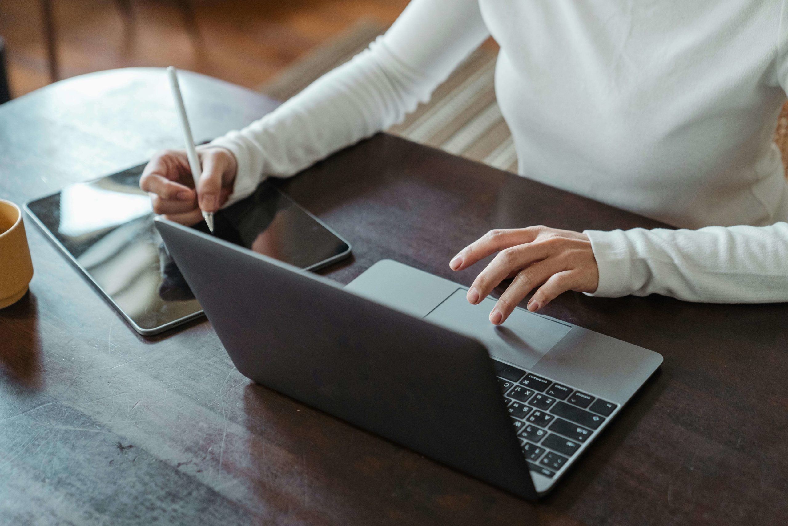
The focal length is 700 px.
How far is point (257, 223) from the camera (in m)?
0.840
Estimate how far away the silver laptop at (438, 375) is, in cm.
53.1
